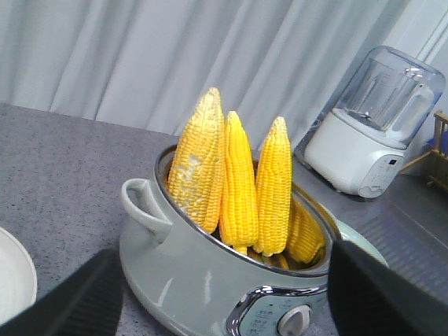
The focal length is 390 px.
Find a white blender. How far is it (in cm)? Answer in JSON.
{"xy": [357, 147], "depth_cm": 95.9}
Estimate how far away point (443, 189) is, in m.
1.532
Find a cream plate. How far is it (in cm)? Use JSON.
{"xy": [8, 269], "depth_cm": 37.2}
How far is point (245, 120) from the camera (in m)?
0.937
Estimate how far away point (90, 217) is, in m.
0.513
